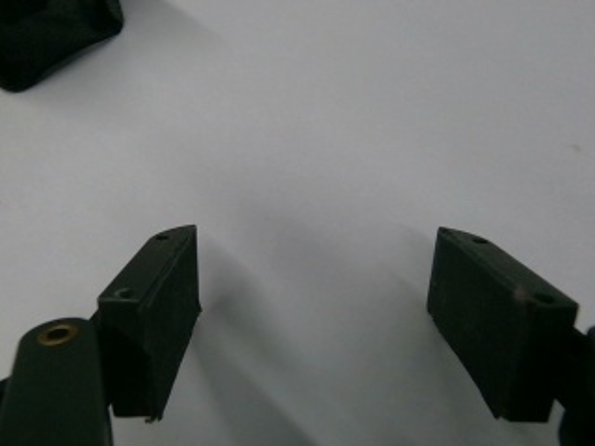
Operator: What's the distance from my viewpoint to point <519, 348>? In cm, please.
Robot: 6.5 cm
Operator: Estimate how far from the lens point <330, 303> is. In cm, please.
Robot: 11.0 cm
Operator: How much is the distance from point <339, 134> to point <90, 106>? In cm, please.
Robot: 9.0 cm
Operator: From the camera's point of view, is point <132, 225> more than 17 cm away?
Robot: no
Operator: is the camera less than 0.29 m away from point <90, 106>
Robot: yes
